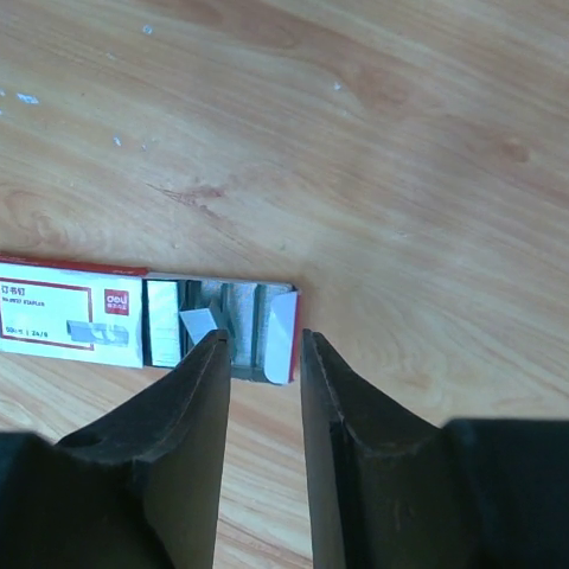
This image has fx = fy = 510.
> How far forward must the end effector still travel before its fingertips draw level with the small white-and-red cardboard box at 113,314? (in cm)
3.5 centimeters
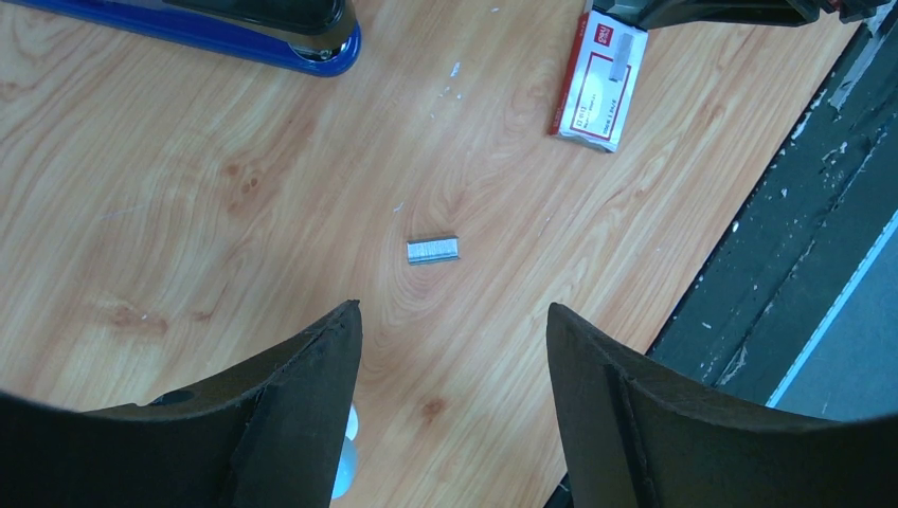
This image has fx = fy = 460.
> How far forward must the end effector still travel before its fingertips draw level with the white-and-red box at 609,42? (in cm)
16.9 centimeters
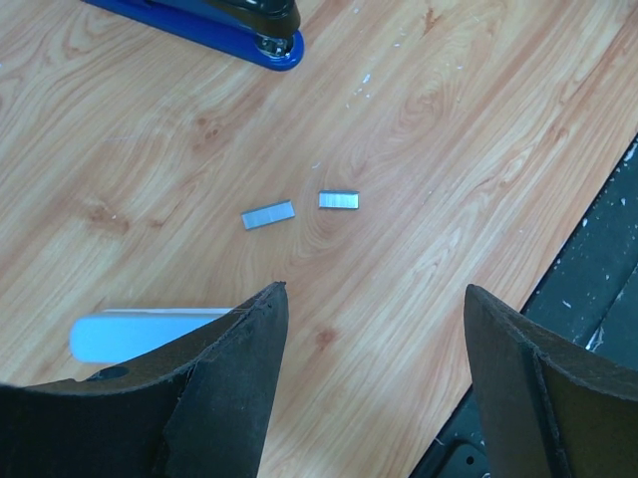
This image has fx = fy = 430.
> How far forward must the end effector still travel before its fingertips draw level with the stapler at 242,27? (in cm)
21.1 centimeters
